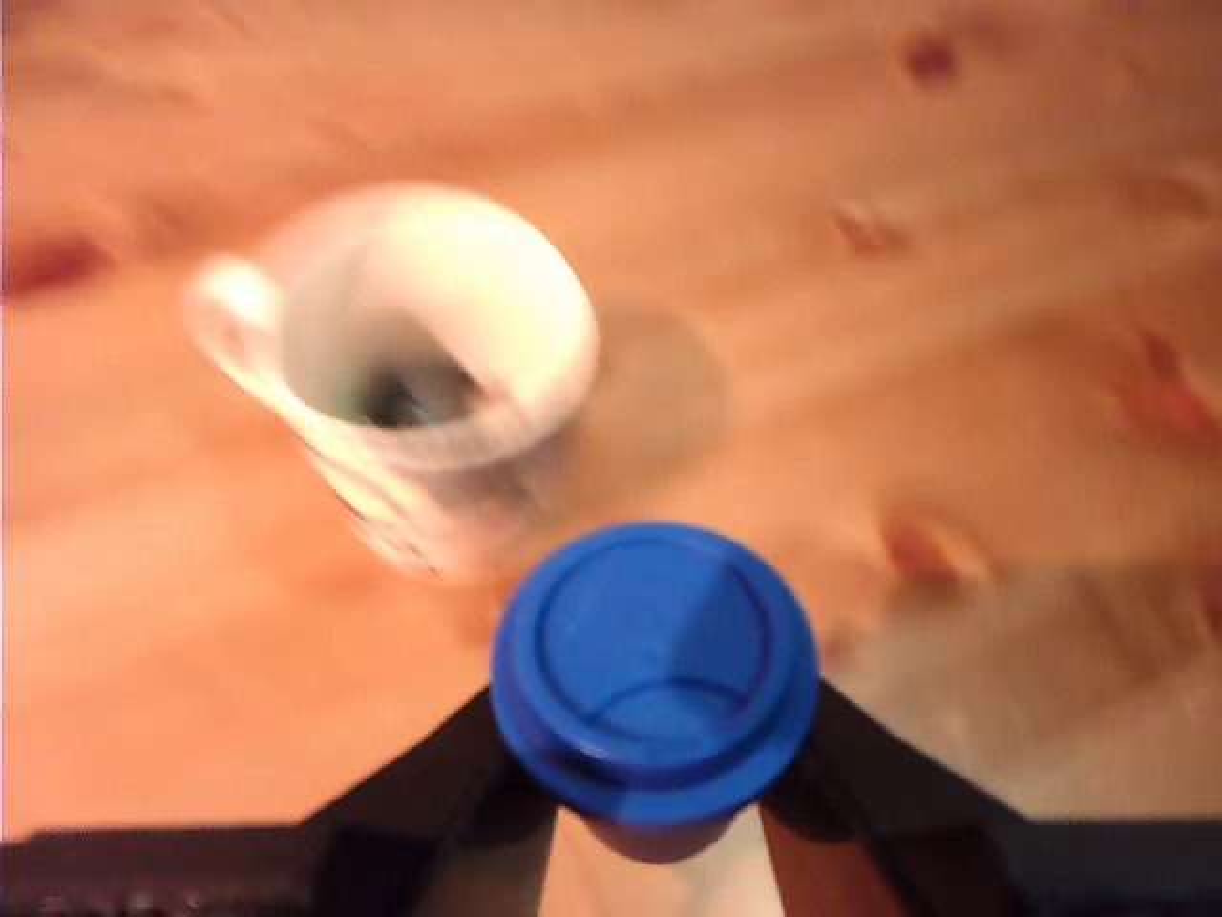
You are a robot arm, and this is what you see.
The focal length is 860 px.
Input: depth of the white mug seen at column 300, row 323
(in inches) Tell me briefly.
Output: Close to 9.0 inches.
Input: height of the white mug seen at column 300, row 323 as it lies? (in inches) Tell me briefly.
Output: It stands 3.2 inches high.
